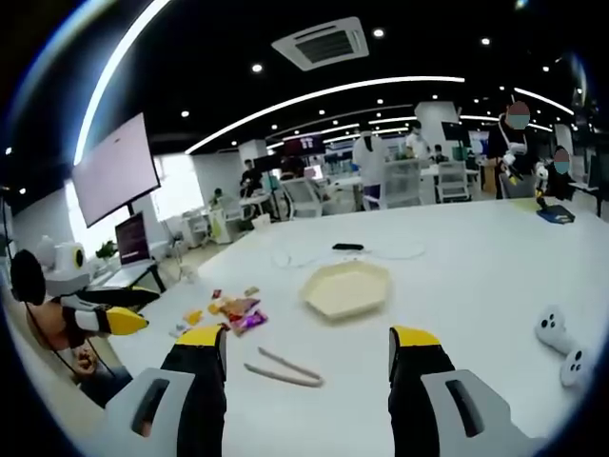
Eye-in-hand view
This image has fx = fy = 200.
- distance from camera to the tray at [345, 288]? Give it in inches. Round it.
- About 19 inches.
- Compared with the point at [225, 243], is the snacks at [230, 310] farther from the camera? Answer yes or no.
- No.
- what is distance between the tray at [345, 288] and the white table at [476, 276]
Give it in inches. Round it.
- About 14 inches.
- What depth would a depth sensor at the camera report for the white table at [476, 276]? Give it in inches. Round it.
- About 14 inches.
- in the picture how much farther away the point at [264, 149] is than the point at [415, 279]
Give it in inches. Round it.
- About 216 inches.
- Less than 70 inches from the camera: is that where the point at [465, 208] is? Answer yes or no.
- Yes.
